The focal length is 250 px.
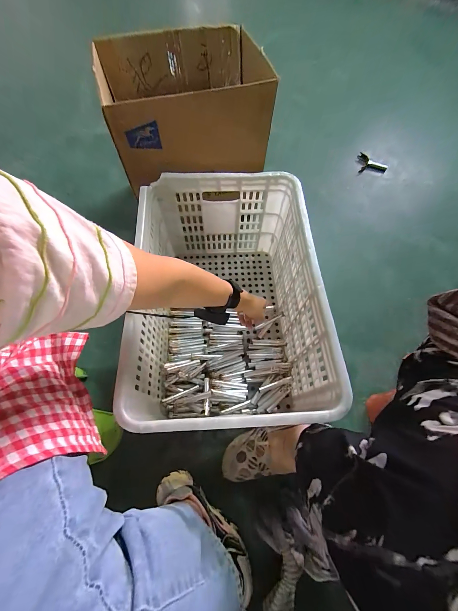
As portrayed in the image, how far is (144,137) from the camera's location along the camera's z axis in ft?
1.87

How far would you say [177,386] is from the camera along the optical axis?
618 millimetres

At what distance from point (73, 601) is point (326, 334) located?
40.2cm

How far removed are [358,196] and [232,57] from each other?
59.9 centimetres

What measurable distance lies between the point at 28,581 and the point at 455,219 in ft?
4.10

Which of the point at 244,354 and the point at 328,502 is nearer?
the point at 328,502

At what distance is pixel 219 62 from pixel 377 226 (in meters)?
0.69

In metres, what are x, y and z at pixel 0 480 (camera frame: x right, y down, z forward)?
(-0.188, 0.145, 0.207)

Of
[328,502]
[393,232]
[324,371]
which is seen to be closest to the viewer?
[328,502]

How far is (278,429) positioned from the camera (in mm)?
566

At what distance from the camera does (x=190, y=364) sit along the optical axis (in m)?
0.62

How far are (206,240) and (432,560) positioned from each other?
732 millimetres

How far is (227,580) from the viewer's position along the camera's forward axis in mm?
347

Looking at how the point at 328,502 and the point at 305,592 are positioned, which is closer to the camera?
the point at 328,502

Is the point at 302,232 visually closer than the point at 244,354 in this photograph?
Yes

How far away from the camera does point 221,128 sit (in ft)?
2.19

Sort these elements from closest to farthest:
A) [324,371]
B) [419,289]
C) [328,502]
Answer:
[328,502], [324,371], [419,289]

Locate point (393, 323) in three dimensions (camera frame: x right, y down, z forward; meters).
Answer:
(0.507, 0.057, 0.776)

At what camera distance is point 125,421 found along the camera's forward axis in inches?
13.94

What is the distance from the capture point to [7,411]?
0.26 meters

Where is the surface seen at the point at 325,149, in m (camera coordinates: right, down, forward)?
(0.590, -0.950, 1.542)

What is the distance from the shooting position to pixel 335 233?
2.815ft

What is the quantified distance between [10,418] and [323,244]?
875 mm
